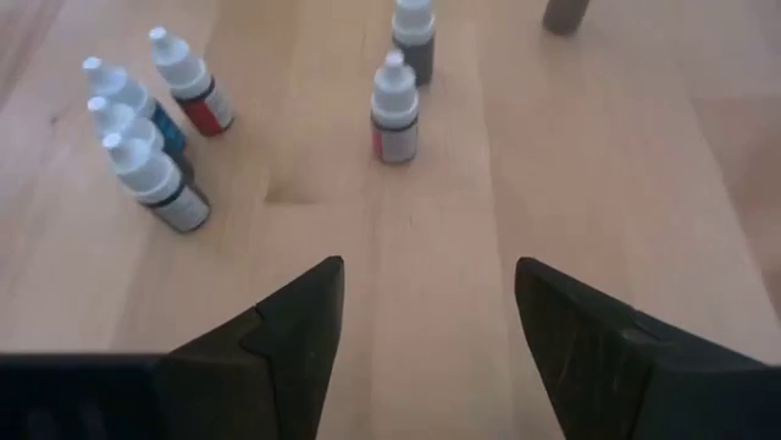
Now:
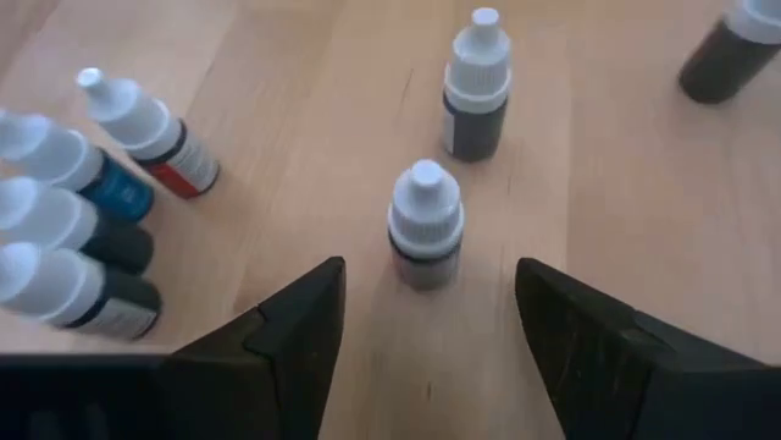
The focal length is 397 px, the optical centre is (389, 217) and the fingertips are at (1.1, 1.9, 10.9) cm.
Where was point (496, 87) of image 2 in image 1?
[426, 24]
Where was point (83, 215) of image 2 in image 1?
[156, 137]
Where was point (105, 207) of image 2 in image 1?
[165, 135]
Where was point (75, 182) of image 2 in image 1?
[146, 113]
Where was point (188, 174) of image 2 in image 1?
[215, 113]
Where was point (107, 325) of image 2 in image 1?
[178, 212]
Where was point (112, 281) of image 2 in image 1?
[182, 180]
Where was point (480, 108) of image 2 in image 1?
[419, 40]
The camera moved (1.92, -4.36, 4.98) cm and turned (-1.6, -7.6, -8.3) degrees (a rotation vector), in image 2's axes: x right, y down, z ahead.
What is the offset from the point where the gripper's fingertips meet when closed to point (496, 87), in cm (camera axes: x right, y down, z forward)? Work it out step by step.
In image 1: (426, 24)
Lens distortion: small
Without the rotation = (426, 24) rotated by (1.6, 7.6, 8.3) degrees = (511, 16)
Shift in y = 16 - 87 = -71 px
Pixels from centre = 16 - 217 = -201 px
Depth = (focal length * move down - pixels from centre * move ahead) / shift = (397 * (-4.36) - (-201) * 4.98) / (-71) = (-1730.92 - (-1000.98)) / (-71) = -729.94 / (-71) = 10.3 cm
Right of the camera = (x - centre x) * depth / focal length = (496 - 389) * 10.3 / 397 = 2.8 cm
Down from the camera = (y - centre y) * depth / focal length = (87 - 217) * 10.3 / 397 = -3.4 cm
From the fingertips = (right, down, depth) - fingertips = (2.8, -3.4, 10.3) - (1.1, 1.9, 10.9) = (1.7, -5.3, -0.6) cm
Between the fingers? no
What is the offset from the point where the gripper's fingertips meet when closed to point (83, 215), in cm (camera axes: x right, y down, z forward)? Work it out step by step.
In image 1: (156, 137)
Lens distortion: small
Without the rotation = (156, 137) rotated by (1.6, 7.6, 8.3) degrees = (234, 103)
Shift in x = 234 - 83 = 151 px
Pixels from centre = 234 - 389 = -155 px
Depth = (focal length * move right - pixels from centre * move ahead) / shift = (397 * 1.92 - (-155) * 4.98) / 151 = (762.24 - (-771.9)) / 151 = 1534.14 / 151 = 10.2 cm
Right of the camera = (x - centre x) * depth / focal length = (83 - 389) * 10.2 / 397 = -7.9 cm
Down from the camera = (y - centre y) * depth / focal length = (215 - 217) * 10.2 / 397 = -0.1 cm
From the fingertips = (right, down, depth) - fingertips = (-7.9, -0.1, 10.2) - (1.1, 1.9, 10.9) = (-9.0, -2.0, -0.7) cm
Between the fingers? no
